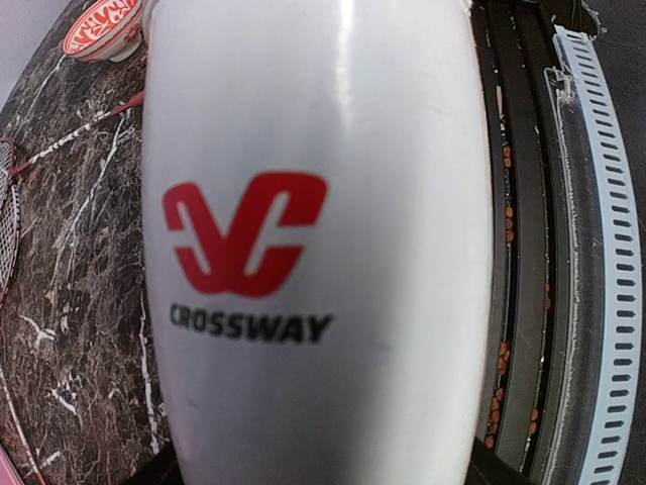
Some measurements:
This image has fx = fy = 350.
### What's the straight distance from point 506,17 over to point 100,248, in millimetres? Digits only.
432

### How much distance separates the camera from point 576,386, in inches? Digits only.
6.4

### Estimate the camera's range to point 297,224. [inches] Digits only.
1.8

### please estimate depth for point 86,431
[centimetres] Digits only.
21.8

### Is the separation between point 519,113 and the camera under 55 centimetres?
yes

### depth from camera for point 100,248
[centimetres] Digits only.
26.1

